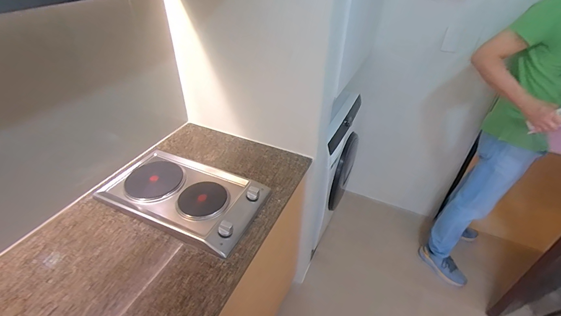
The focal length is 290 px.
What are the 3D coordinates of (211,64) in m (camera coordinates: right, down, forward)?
(-0.263, -0.356, 1.106)

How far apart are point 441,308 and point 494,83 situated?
123.9 centimetres

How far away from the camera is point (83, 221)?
0.84m

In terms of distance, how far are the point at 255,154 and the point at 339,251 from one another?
3.758 feet

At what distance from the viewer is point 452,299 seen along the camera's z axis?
1.62m

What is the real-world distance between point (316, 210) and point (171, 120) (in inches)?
31.95

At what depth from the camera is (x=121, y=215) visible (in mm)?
865

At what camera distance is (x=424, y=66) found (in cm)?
158.5

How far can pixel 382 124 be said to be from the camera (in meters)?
1.86

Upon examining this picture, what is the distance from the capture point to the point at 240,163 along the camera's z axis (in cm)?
105.7

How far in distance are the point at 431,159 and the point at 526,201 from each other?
58.0 centimetres

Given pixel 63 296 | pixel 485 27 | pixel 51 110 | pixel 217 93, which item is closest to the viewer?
pixel 63 296

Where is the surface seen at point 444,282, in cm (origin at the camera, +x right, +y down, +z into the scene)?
(94.4, 71.3, 165.9)

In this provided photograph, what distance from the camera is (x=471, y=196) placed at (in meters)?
1.42

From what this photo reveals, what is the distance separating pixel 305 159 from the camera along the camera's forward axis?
3.579 ft

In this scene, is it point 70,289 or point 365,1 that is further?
point 365,1

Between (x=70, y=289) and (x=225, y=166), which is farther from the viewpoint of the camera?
(x=225, y=166)

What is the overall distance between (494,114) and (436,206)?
844mm

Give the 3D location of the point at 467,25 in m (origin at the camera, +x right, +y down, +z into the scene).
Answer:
(0.904, -0.639, 1.392)

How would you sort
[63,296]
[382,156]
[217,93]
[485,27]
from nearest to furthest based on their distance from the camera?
[63,296] → [217,93] → [485,27] → [382,156]

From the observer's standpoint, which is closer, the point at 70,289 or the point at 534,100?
the point at 70,289

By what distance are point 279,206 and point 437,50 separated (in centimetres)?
124.4

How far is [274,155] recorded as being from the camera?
1.10 m
